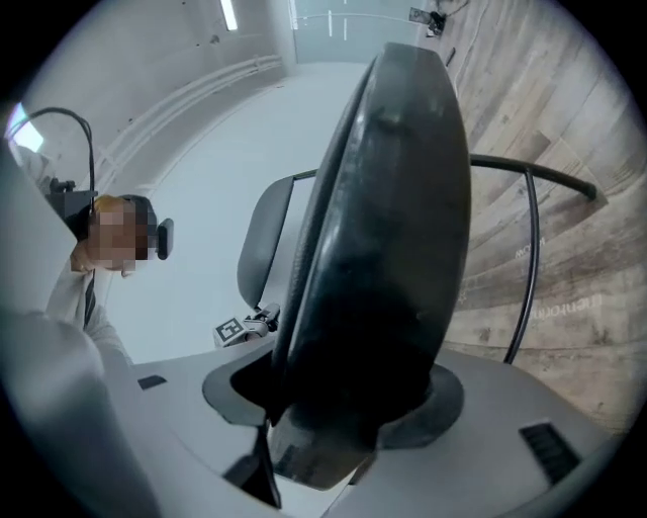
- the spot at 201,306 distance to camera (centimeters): 53.3
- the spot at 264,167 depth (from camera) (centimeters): 80.1
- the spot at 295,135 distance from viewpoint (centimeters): 91.9
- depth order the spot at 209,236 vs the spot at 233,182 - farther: spot at 233,182
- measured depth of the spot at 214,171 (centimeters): 81.9
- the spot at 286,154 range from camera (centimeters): 83.6
